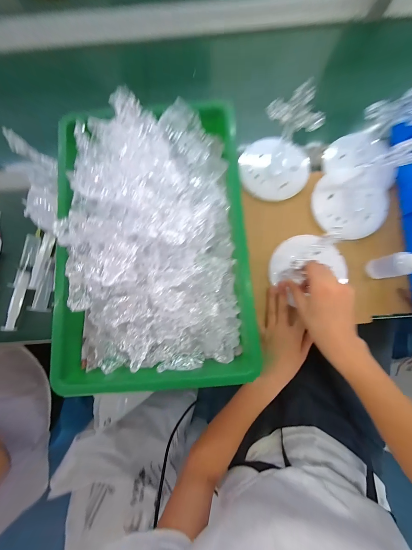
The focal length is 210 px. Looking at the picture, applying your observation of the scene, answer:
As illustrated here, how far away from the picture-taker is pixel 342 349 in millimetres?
254

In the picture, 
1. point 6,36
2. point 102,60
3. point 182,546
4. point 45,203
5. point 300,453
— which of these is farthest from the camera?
point 102,60

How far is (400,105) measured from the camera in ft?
1.001

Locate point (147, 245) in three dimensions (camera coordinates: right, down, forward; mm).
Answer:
(-85, -43, 300)

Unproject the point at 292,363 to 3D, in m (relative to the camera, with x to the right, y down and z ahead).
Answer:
(0.135, 0.138, 0.323)

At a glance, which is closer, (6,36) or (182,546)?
(182,546)

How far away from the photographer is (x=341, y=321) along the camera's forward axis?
25.6 centimetres

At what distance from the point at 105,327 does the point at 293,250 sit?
33.1 cm

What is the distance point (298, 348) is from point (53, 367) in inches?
13.66

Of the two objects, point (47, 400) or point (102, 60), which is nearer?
point (47, 400)

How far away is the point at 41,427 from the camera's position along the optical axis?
0.469 meters

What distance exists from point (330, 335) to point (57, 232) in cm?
38.8

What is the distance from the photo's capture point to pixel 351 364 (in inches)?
10.09

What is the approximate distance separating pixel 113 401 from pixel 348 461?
532 mm

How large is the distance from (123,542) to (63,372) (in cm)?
20.3

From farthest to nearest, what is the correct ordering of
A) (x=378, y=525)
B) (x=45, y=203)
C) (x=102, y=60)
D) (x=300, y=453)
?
(x=102, y=60)
(x=45, y=203)
(x=300, y=453)
(x=378, y=525)

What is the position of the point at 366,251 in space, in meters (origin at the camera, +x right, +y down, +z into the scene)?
(0.289, -0.042, 0.372)

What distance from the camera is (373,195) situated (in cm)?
37.1

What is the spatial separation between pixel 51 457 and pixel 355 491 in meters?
0.732

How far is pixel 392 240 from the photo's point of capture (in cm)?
37.2

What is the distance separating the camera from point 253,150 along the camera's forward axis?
0.397 m

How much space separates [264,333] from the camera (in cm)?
34.5

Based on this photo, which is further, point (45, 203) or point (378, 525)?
point (45, 203)
